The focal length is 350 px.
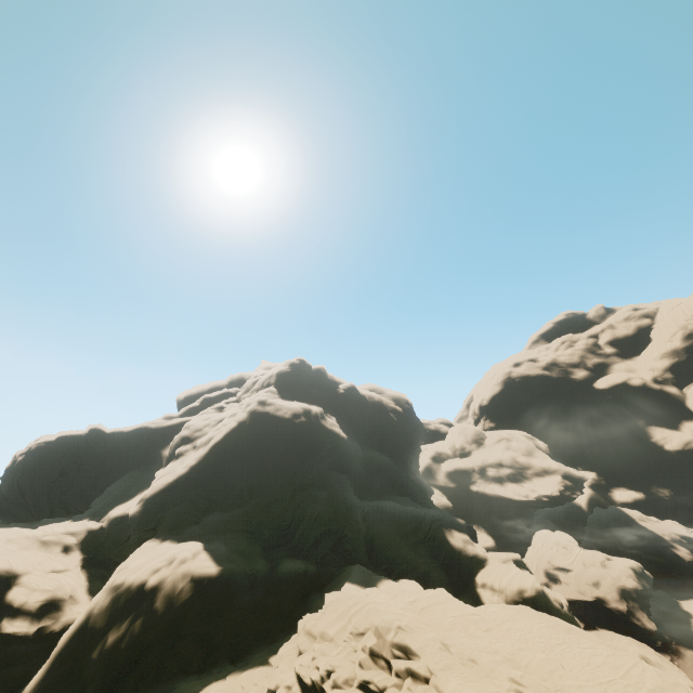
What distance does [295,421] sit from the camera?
43.9 m

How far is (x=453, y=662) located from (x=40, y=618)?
28.4 metres

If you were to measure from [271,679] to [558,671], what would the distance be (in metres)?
16.4

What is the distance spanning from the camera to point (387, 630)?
19.5 m

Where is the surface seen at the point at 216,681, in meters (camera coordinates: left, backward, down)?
(8.07, -21.42, 20.72)

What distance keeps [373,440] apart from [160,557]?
123 feet

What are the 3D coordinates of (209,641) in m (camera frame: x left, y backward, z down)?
(9.78, -24.73, 21.06)

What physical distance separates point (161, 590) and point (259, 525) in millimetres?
11615

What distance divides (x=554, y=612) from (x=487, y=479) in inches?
1884

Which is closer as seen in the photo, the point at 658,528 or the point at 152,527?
the point at 152,527

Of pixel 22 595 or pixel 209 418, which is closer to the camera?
pixel 22 595

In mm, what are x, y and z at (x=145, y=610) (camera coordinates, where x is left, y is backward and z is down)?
(13949, -24062, 18310)

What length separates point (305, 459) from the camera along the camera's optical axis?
41188mm

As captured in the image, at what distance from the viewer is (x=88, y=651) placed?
2314 centimetres

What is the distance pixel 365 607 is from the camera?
22.1 metres

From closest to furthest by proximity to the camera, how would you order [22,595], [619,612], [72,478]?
1. [22,595]
2. [619,612]
3. [72,478]

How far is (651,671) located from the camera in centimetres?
2098

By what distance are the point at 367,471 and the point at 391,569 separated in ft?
52.4

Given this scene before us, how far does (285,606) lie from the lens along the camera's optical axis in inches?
1136

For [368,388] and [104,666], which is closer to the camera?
[104,666]

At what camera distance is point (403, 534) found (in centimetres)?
4162

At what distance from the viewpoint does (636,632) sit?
1603 inches

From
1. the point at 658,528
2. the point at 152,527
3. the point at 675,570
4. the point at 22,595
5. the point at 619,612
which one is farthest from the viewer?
the point at 658,528
